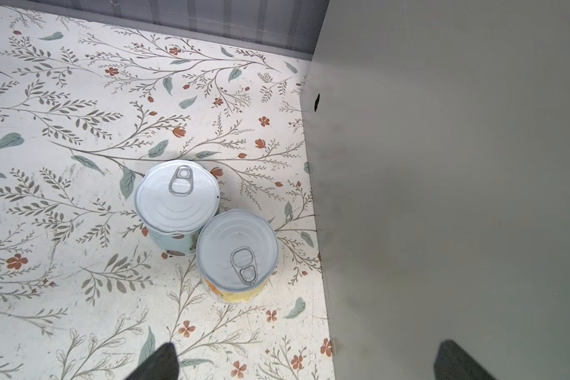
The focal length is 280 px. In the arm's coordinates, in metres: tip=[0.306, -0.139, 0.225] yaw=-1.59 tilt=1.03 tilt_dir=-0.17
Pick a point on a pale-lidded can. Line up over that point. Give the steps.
Pale-lidded can: at (177, 194)
Spot straight below the gripper: (249, 372)
Error right in the picture: about -0.087 m
Error up in the picture: about 0.136 m
Picture right, in the arm's axes = (cos(yaw), sin(yaw)) = (cos(-1.59), sin(-1.59)) = (-0.019, -1.000)
Picture up, in the arm's axes = (-sin(yaw), cos(yaw)) = (1.000, -0.019)
Move = error right * picture right + error up * picture up = -0.087 * (-0.019, -1.000) + 0.136 * (1.000, -0.019) = (0.138, 0.084) m
Goal = tip + move = (0.306, -0.139) + (0.138, 0.084) = (0.444, -0.055) m
Distance to move = sqrt(0.138^2 + 0.084^2) = 0.162 m
Lined up to begin with (within 0.02 m)? 0.162 >= 0.02, so no
